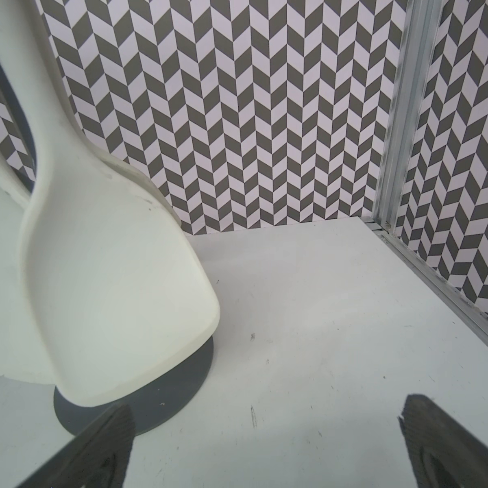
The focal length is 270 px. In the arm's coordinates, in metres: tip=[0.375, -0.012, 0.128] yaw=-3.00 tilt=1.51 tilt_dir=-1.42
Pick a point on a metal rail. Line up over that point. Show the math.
Metal rail: pixel (466, 310)
Going straight down, the gripper lands: below the picture
Gap right in the picture ≈ 0.262 m
Gap up in the picture ≈ 0.196 m
Picture right, in the arm's axes = (cos(yaw), sin(yaw)) = (cos(-3.00), sin(-3.00)) = (-0.990, -0.141)
Picture up, in the arm's axes = (-sin(yaw), cos(yaw)) = (0.141, -0.990)
Move = gap right · picture right + gap up · picture up = 0.262 · (-0.990, -0.141) + 0.196 · (0.141, -0.990) = (-0.232, -0.231) m
Target = tip + move = (0.375, -0.012) + (-0.232, -0.231) = (0.143, -0.243) m
Length of the move = √((-0.232)² + (-0.231)²) = 0.327 m
Lined up already (within 0.02 m)? 0.327 ≥ 0.02, so no
